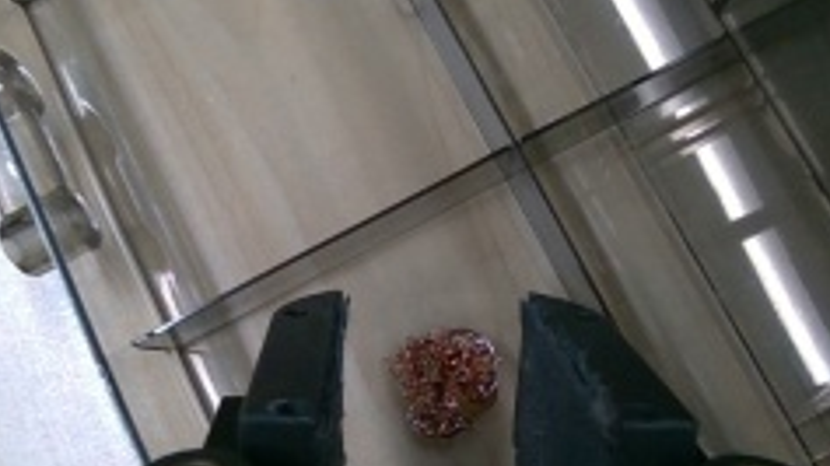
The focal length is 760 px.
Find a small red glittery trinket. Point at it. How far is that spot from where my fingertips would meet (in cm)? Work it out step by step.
Where the fingertips would meet: at (416, 341), depth ≈ 11.2 cm
Small red glittery trinket: at (446, 383), depth ≈ 12.3 cm
Ahead = object depth - fingertip depth = 12.3 - 11.2 = 1.1 cm
Right of the fingertips ≈ 0.6 cm
Down from the fingertips ≈ 0.7 cm
Distance = √(ahead² + right² + down²) = √(1.1² + 0.6² + 0.7²) = 1.4 cm
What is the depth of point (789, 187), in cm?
12.5
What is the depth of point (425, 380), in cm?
12.4
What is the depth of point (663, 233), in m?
0.126
